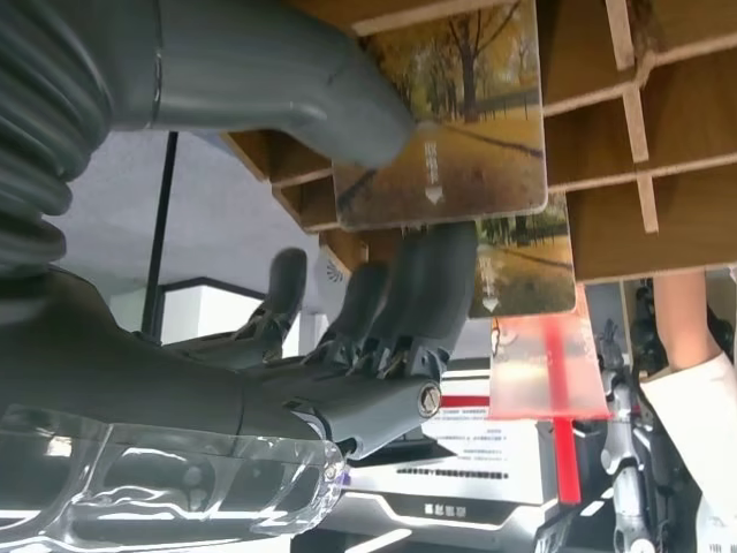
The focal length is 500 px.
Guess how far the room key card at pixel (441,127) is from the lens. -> 118 mm
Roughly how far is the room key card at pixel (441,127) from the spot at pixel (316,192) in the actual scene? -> 53 mm
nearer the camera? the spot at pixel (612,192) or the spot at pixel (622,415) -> the spot at pixel (612,192)
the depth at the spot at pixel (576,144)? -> 125 mm
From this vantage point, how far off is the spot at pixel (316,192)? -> 158 mm
